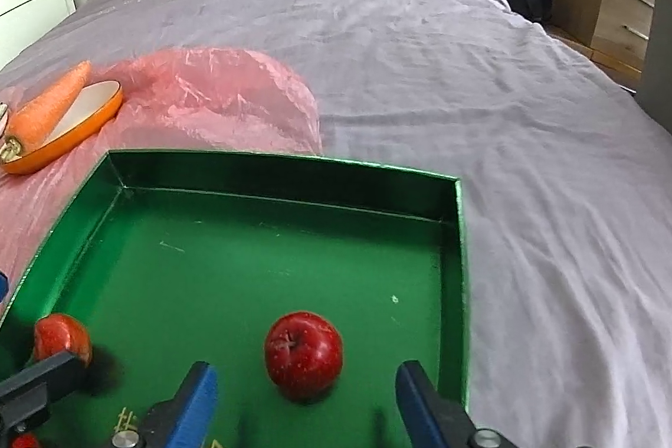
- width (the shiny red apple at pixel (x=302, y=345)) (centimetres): 3
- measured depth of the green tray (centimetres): 19
